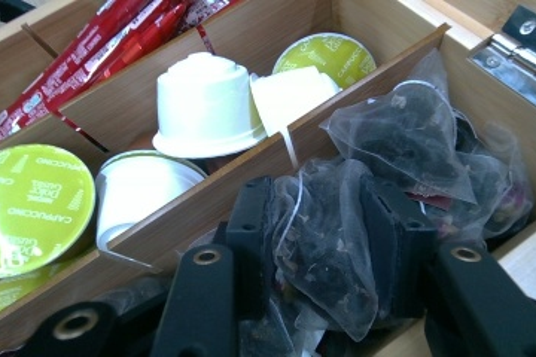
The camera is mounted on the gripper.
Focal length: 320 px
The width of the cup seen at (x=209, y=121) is 1.5 in.
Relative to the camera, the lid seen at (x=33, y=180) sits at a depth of 4.9 in.
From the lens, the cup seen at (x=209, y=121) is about 5.0 in away.
